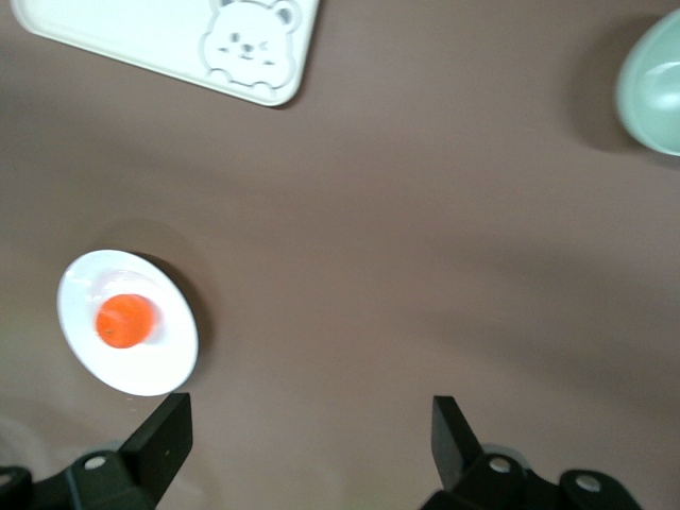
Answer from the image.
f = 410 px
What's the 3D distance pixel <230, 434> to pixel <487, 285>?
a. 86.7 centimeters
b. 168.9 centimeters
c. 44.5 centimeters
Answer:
c. 44.5 centimeters
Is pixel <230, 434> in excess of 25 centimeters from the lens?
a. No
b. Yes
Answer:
b. Yes
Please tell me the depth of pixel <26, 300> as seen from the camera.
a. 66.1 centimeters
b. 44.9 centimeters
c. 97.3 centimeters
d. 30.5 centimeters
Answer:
a. 66.1 centimeters
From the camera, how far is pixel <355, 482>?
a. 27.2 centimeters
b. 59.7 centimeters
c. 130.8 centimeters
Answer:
b. 59.7 centimeters
